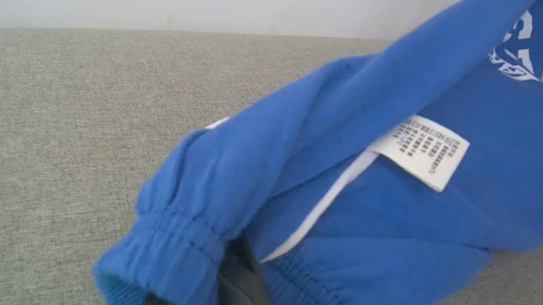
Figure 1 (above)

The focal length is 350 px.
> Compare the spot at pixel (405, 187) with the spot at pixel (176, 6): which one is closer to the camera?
The spot at pixel (405, 187)
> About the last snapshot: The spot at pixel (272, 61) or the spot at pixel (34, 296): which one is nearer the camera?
The spot at pixel (34, 296)
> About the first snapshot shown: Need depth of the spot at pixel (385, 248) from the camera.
~11.0 centimeters
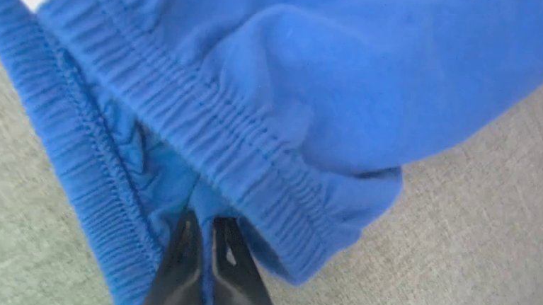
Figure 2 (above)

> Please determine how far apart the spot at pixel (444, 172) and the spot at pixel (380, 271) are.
~5.2 centimeters
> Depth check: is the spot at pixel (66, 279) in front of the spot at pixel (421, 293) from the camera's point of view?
Yes
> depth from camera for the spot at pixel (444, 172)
~15.9 centimeters
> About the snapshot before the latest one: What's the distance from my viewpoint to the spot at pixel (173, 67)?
~25.1 centimeters
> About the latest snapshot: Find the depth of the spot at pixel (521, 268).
~18.0 centimeters
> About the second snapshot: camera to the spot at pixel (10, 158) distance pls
~10.7 centimeters
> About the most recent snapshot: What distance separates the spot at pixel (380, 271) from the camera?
~14.2 centimeters
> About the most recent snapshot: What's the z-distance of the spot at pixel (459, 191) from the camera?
~16.1 centimeters
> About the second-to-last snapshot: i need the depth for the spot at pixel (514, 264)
~19.4 centimeters
